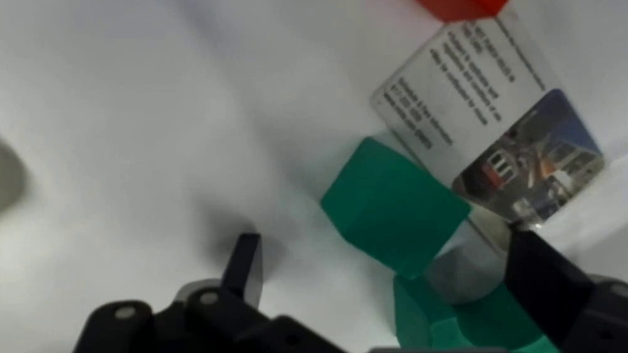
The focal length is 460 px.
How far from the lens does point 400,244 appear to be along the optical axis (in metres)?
0.13

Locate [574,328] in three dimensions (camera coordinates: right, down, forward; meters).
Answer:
(0.053, 0.031, 0.095)

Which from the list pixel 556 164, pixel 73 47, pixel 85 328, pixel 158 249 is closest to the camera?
pixel 85 328

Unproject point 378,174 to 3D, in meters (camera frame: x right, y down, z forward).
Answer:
(0.018, -0.001, 0.128)

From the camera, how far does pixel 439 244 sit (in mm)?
133

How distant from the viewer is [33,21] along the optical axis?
12.3cm

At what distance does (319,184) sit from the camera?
0.15 meters

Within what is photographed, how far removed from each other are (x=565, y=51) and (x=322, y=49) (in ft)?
0.27

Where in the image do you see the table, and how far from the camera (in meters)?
(101, 96), 0.132 meters

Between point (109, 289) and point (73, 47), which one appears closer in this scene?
point (73, 47)

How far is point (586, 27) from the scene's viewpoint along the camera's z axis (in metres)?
0.16

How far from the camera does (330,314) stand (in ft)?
0.56

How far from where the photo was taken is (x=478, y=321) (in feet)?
0.55

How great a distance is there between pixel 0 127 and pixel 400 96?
11.9 centimetres

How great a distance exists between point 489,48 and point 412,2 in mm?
30

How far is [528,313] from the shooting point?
5.83 inches

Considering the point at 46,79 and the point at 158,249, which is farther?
the point at 158,249

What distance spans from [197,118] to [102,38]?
0.03 meters
